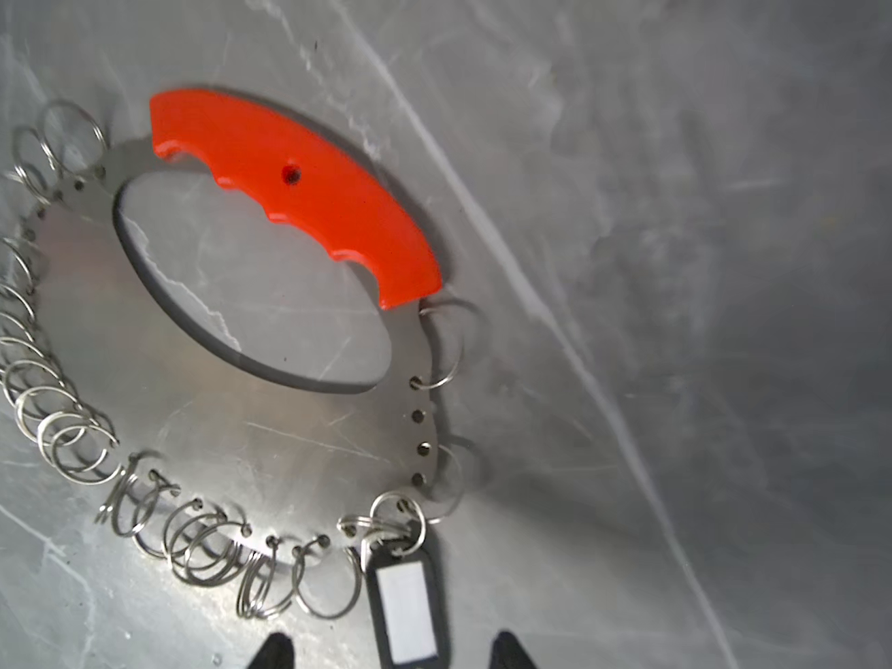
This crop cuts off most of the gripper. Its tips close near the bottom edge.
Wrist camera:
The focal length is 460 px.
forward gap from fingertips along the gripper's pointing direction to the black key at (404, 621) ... 4 centimetres.
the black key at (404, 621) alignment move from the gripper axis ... Right 1 centimetre, then down 4 centimetres.
